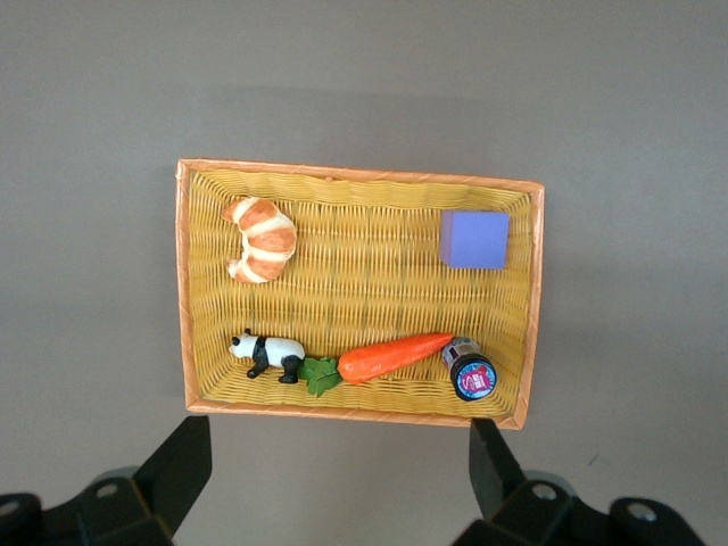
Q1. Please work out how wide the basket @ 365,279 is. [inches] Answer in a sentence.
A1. The basket @ 365,279 measures 10.8in across.

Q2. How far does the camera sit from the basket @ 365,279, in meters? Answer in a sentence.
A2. The distance between the lens and the basket @ 365,279 is 0.542m.

